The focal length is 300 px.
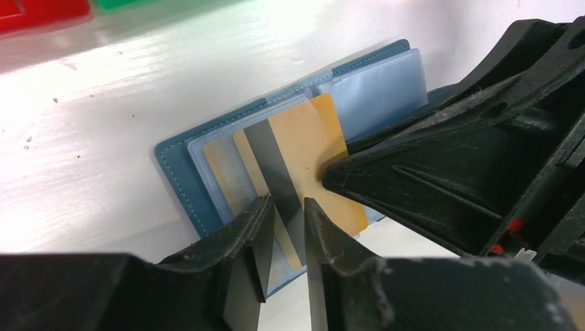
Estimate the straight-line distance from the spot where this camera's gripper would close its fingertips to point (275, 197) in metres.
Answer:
0.013

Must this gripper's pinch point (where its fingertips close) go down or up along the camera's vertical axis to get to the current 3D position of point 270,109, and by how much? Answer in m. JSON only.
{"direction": "up", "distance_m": 0.046}

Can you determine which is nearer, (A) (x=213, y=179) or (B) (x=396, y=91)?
(A) (x=213, y=179)

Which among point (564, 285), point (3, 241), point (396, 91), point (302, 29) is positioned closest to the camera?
point (3, 241)

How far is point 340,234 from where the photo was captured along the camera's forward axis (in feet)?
0.308

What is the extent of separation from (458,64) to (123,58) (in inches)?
8.67

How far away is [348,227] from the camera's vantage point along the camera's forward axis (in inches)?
7.08

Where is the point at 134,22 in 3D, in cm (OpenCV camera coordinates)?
(-6.4, -5.8, 11.7)

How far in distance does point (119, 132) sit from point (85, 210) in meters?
0.035

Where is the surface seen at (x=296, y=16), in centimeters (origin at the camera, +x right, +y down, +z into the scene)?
(0.0, -7.8, 15.1)

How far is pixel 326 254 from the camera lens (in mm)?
77

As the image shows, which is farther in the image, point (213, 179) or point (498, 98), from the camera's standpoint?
point (213, 179)

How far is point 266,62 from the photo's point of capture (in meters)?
0.148

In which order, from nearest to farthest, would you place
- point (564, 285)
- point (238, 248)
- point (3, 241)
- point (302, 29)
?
1. point (238, 248)
2. point (3, 241)
3. point (302, 29)
4. point (564, 285)

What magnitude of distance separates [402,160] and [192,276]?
11.4cm

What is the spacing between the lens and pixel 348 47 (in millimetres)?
171

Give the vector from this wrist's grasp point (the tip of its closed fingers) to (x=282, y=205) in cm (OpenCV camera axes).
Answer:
(-0.3, 0.3, 1.3)

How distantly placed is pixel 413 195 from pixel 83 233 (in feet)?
0.474

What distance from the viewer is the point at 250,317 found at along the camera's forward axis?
0.089 metres

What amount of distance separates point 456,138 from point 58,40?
15.8cm

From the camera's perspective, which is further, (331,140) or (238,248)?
(331,140)

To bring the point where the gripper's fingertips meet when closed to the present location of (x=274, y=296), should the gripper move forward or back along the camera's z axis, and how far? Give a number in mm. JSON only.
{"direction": "forward", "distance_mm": 28}

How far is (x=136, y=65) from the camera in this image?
0.121 m

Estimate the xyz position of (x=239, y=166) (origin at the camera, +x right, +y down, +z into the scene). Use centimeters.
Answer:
(-2.8, -0.1, 14.8)

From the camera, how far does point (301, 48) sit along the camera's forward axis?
156 mm

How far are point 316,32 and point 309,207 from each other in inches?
3.83

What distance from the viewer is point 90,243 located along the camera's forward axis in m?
0.124
